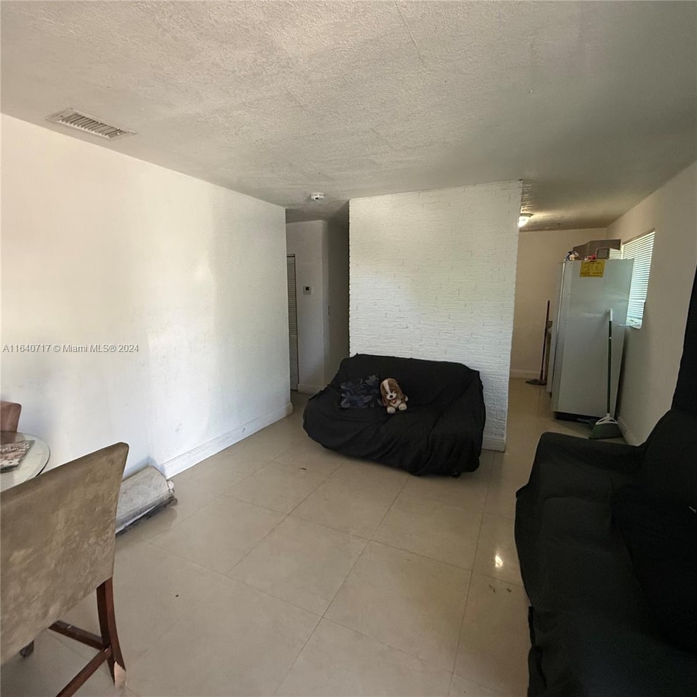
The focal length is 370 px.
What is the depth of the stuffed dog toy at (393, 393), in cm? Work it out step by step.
Endpoints: (391, 378), (391, 414)
Real span ~ 32.5 cm
Apparent span = 414 - 378 = 36 px
Distance = focal length * real span / apparent span = 370 * 32.5 / 36 = 334.0 cm
